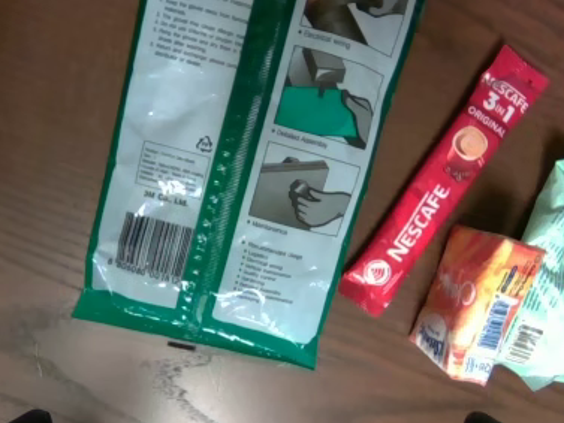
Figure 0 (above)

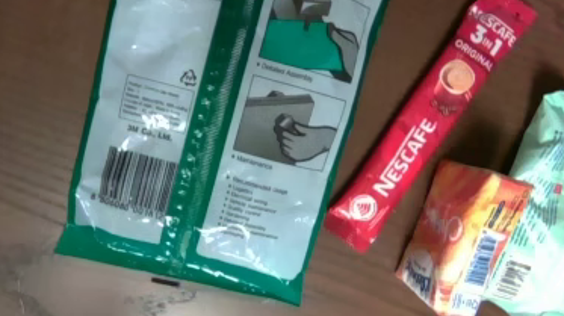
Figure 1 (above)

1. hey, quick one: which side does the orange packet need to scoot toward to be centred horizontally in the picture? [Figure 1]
left
